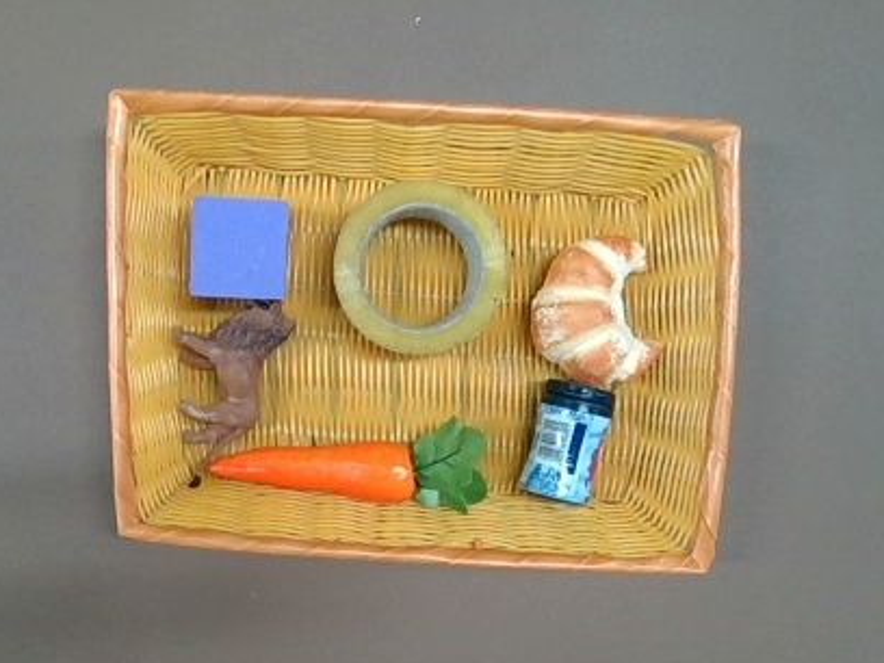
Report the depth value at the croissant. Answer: 0.542 m
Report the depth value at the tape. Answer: 0.533 m
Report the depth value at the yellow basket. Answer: 0.556 m
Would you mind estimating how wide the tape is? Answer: 0.110 m
